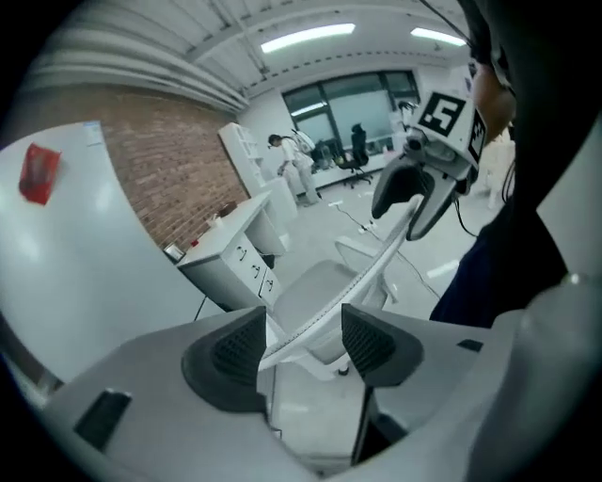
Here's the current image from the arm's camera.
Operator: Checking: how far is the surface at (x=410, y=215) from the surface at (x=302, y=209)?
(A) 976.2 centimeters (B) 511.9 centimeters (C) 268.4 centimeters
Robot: C
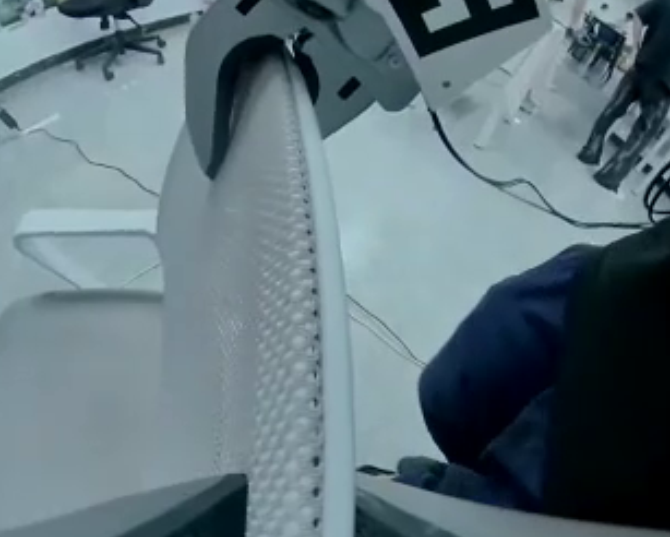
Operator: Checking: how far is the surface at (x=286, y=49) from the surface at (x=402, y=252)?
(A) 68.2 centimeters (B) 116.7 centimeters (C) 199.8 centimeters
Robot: B
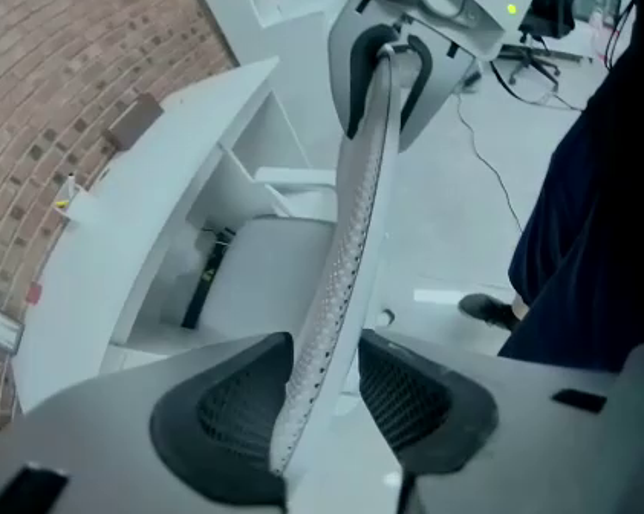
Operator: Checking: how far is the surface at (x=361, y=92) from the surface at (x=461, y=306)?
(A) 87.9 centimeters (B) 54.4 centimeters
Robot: A
